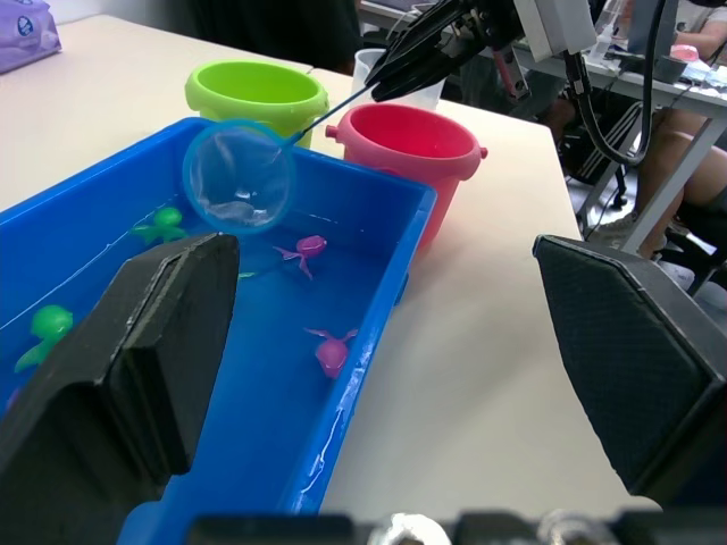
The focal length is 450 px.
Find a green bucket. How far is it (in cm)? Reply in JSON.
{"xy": [268, 93], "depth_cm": 39.6}
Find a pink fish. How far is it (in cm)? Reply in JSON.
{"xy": [332, 352], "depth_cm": 23.0}
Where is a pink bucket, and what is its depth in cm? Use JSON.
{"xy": [410, 142], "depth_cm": 37.5}
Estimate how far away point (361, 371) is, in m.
0.174
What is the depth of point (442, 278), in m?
0.344
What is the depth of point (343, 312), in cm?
28.0
